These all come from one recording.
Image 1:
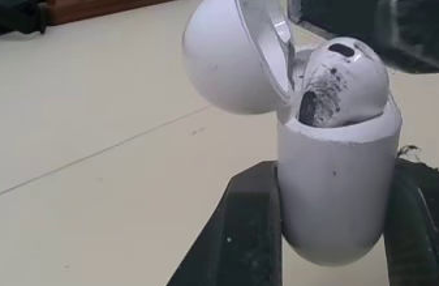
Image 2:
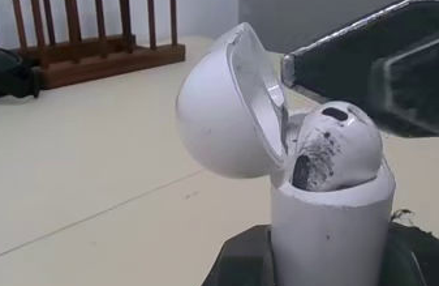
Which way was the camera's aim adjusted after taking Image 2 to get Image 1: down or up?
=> down
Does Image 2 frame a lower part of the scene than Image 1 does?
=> no
